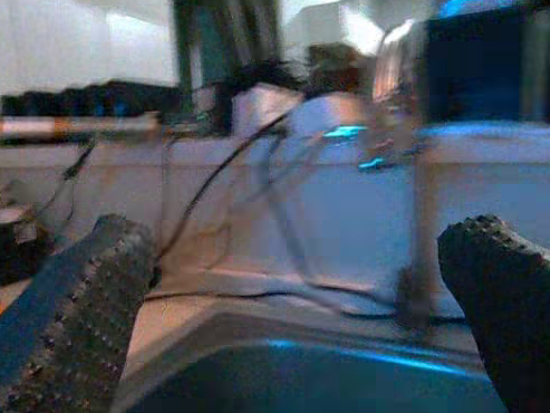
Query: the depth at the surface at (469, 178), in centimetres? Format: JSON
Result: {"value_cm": 47.8}
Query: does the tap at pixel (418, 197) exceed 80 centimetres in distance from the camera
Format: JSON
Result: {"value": false}
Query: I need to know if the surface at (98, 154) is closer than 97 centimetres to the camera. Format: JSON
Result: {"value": true}
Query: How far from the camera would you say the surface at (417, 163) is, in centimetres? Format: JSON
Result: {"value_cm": 47.1}
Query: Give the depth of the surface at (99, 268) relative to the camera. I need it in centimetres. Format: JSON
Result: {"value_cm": 7.5}
